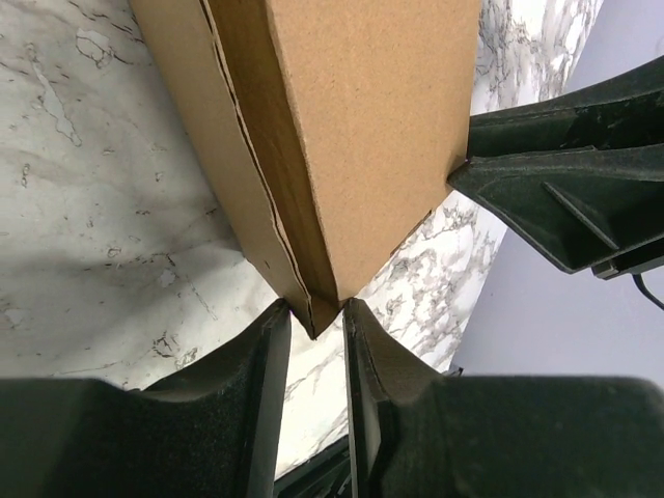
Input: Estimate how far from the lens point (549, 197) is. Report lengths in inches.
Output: It's about 6.7 inches away.
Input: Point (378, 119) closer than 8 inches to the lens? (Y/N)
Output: Y.
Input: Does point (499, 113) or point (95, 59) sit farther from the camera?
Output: That would be point (499, 113).
